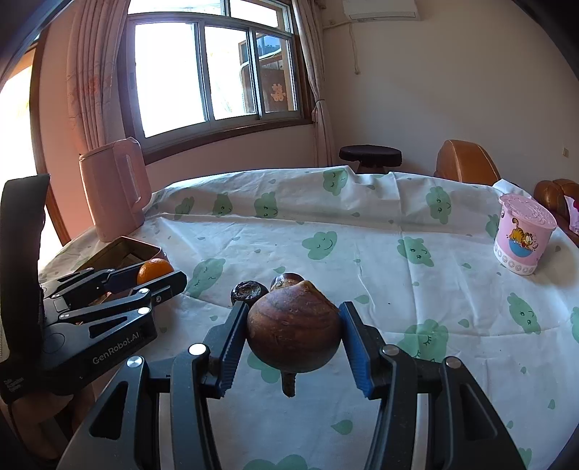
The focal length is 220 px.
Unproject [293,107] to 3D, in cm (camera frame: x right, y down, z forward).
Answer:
(1.5, -145.8, 194.7)

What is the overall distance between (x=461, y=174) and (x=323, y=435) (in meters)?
1.233

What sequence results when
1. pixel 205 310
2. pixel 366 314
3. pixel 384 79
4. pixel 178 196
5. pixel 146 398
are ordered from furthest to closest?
pixel 384 79 > pixel 178 196 > pixel 205 310 > pixel 366 314 > pixel 146 398

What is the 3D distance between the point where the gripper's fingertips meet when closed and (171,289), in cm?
9.1

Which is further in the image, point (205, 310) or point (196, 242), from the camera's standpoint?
point (196, 242)

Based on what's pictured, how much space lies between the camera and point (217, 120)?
1315mm

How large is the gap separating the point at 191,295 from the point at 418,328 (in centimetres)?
23.2

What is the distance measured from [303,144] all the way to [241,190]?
1.944 metres

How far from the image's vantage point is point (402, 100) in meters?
1.682

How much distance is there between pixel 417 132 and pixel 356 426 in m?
2.468

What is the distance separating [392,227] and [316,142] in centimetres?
218.4

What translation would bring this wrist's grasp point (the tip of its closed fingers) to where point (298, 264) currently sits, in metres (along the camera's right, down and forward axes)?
(0.007, -0.018, 0.130)

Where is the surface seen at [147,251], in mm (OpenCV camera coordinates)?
(-197, 3, 258)

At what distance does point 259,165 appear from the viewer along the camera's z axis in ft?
5.549

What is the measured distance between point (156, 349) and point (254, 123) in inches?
72.52

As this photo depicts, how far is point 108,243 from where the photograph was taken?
0.380 m

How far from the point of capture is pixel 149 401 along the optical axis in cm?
5.0

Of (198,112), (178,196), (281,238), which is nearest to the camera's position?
(281,238)

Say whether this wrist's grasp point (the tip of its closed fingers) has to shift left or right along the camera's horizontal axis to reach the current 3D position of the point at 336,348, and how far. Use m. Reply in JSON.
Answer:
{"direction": "right", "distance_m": 0.020}

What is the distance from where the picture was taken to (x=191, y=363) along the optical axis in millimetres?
64

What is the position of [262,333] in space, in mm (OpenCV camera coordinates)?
(-13, 38, 94)

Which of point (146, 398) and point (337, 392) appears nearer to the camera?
point (146, 398)

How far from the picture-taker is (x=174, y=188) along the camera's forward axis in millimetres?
452

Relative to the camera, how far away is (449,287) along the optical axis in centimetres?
19.2

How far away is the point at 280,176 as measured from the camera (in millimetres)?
384

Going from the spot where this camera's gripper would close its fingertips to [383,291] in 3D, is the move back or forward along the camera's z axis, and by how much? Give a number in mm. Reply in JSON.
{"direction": "forward", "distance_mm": 74}

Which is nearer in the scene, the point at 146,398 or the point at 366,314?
the point at 146,398
